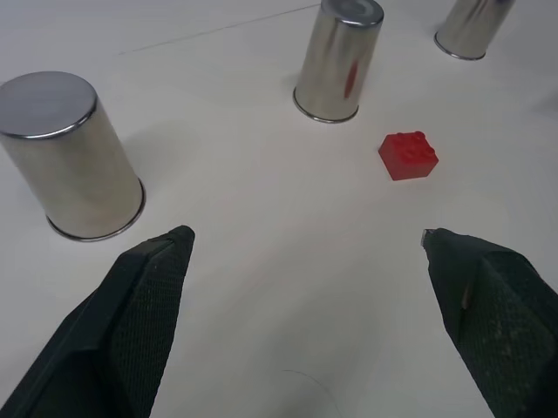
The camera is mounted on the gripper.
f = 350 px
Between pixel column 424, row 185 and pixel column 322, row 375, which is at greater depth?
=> pixel column 424, row 185
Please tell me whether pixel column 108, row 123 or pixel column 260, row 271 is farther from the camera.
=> pixel column 260, row 271
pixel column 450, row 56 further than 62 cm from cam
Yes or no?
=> no
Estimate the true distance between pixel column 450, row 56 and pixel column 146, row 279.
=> 41.3 cm
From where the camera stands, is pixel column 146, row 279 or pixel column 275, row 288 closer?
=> pixel column 146, row 279
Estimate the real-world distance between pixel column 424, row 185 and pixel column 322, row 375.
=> 16.1 cm
